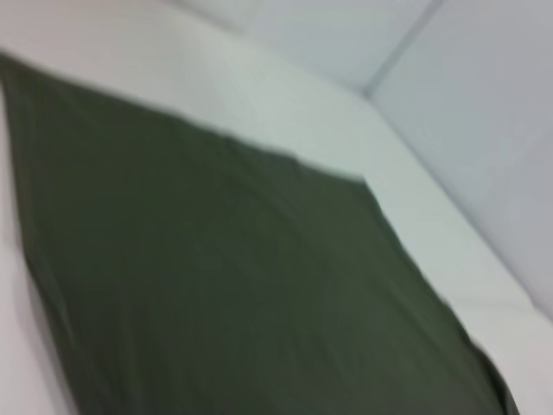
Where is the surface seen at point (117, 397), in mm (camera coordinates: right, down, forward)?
(-85, 104, 296)

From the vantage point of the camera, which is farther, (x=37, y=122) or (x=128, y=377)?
(x=37, y=122)

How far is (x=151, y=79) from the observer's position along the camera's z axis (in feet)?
1.988

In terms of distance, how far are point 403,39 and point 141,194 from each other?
34.12 inches

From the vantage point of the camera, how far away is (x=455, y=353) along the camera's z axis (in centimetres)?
55.9

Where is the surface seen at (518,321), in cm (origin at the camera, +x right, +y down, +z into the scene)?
(34.5, 15.5, 74.3)

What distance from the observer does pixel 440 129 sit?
1044 mm

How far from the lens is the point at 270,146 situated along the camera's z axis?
2.198 feet

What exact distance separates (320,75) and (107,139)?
683 mm

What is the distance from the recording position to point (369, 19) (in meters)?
1.054

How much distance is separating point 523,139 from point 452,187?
0.486 feet

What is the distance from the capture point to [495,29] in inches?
38.83

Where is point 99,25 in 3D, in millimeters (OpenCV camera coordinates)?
(-201, -218, 625)

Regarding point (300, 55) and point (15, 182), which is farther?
point (300, 55)

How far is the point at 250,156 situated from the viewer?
1.997 feet

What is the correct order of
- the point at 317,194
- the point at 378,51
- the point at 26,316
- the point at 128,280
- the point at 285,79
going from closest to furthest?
the point at 26,316, the point at 128,280, the point at 317,194, the point at 285,79, the point at 378,51

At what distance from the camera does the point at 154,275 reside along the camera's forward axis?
0.381m

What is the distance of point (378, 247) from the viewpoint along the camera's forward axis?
64.0 cm

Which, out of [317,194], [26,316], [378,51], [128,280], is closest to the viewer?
[26,316]

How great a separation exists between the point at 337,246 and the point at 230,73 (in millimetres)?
331

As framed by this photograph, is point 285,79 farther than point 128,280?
Yes

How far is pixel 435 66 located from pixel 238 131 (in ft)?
1.954

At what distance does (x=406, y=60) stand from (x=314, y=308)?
80.3 cm
